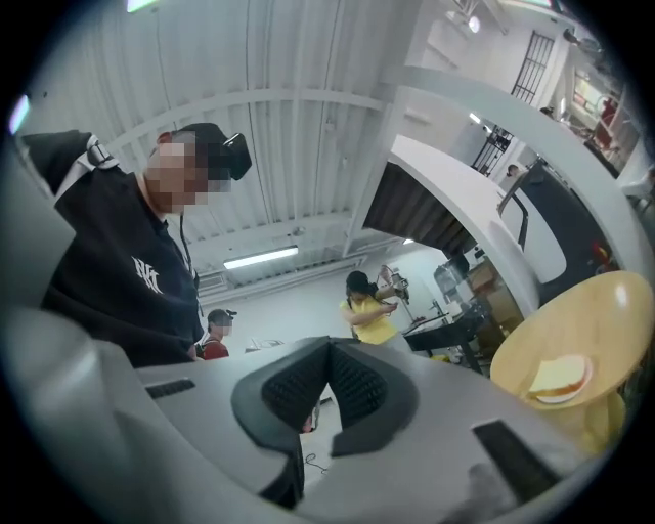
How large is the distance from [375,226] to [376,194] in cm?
59.1

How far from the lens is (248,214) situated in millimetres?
1673

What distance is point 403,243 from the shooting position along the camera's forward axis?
343.8cm

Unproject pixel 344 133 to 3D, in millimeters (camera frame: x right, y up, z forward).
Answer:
(149, 1255, 1269)

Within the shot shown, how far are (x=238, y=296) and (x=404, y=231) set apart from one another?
3.165 metres

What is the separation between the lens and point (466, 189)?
118.1 cm

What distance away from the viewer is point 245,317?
2.620 m

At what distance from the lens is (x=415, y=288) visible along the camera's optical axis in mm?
3337

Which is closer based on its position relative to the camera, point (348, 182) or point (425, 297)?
point (348, 182)

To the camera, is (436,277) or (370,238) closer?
(436,277)

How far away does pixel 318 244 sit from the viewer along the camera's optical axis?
261.6 cm

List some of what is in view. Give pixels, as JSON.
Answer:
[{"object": "table", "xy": [603, 317]}]

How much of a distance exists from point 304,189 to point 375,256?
2.540 metres

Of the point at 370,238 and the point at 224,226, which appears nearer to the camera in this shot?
the point at 224,226

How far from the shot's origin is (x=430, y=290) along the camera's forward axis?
3365mm

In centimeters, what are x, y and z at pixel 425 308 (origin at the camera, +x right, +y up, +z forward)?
(214.6, -104.5, 309.0)

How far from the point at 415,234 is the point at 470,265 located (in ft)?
3.710

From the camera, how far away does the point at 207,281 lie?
2150mm
